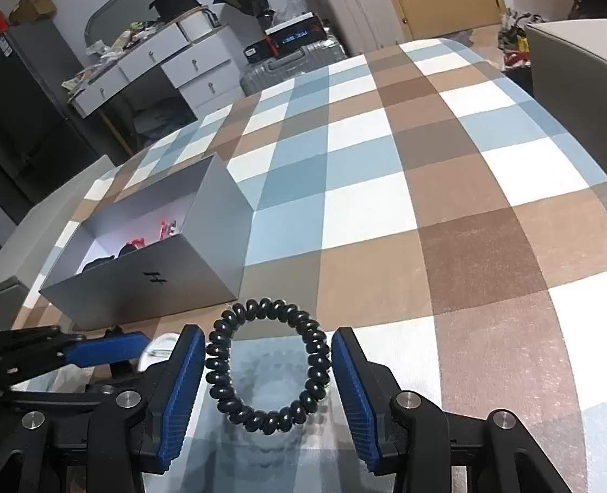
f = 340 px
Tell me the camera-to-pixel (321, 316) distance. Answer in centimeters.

Depth: 18.5 cm.

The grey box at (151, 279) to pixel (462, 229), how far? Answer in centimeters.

I get 19.8 cm.

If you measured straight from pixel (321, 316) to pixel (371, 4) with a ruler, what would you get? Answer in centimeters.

Best guess: 157.3 cm.

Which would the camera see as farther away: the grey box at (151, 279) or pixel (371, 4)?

Pixel (371, 4) lies farther out.

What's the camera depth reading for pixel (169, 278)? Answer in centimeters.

20.4 cm or so.

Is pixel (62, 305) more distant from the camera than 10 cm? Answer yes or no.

Yes

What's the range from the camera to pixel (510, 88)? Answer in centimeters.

Roughly 26.4 cm from the viewpoint.

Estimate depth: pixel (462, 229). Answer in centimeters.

Around 18.4 cm.

